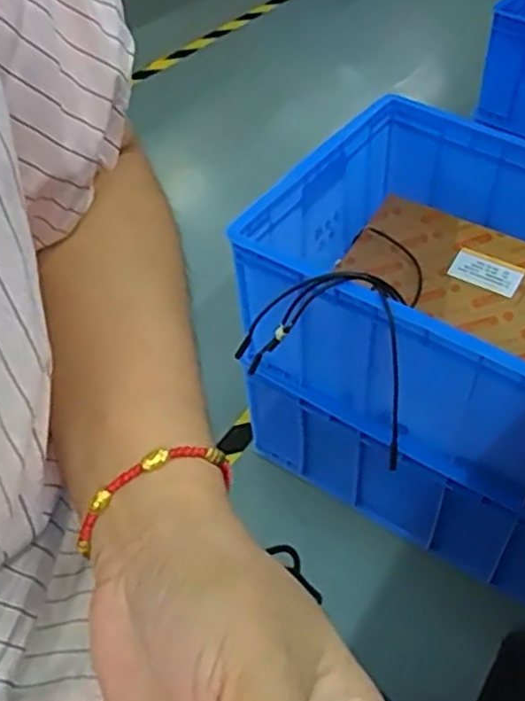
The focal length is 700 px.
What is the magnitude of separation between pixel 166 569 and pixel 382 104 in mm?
875

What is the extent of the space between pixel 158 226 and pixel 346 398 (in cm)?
56.4

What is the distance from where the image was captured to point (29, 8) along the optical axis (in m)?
0.240

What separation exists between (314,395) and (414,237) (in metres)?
0.282

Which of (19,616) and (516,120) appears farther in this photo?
(516,120)

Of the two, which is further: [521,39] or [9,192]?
[521,39]

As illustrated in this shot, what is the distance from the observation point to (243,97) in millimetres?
2206

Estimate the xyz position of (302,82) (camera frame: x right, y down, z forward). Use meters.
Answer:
(0.137, -0.910, 2.309)

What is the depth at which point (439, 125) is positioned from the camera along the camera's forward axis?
960 millimetres

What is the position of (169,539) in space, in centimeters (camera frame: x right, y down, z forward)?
(-2.9, 6.0, 24.0)

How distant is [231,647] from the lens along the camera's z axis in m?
0.210

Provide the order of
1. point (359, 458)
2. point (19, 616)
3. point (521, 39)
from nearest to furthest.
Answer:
point (19, 616) → point (359, 458) → point (521, 39)

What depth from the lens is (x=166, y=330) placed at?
0.322 meters

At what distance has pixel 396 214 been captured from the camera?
40.01 inches

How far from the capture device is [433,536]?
0.964m

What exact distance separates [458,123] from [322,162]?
8.67 inches

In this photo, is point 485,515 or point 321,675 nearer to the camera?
point 321,675

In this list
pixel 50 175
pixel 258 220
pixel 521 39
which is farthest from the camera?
pixel 521 39

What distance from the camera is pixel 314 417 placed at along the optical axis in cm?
94.2

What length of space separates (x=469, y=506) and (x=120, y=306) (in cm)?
67.3

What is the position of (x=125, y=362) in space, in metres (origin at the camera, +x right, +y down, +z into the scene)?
(-0.056, 0.004, 0.305)

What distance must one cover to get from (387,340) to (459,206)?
0.385 metres

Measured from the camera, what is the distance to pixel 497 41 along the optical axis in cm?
126.2
